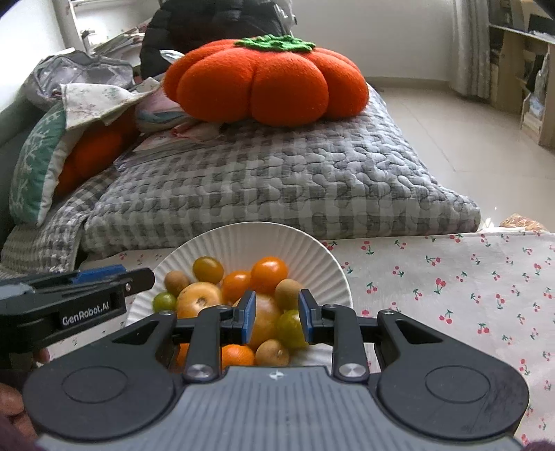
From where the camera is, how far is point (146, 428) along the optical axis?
0.115 feet

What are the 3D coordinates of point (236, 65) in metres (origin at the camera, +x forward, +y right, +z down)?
(0.305, -0.055, -0.241)

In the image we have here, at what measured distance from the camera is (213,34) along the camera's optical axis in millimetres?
758

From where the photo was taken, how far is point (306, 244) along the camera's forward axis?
24.0 cm

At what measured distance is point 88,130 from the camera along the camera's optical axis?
445mm

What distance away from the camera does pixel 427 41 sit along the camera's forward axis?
1.349m

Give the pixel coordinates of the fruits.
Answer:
(235, 296)

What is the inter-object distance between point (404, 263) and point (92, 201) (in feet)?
1.795

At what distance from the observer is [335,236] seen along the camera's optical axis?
0.289 meters

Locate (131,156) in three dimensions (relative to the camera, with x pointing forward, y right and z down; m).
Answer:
(0.427, -0.279, -0.153)

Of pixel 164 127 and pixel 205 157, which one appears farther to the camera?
pixel 164 127

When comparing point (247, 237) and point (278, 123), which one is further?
point (278, 123)

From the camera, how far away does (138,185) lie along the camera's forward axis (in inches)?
14.15

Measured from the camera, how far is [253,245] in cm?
26.8

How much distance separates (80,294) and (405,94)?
217.9cm

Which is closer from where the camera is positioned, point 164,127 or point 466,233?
point 466,233

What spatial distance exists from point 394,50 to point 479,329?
7.232 ft

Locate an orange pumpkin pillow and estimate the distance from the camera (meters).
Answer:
(267, 83), 0.305 meters

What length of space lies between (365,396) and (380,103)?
60.5 centimetres
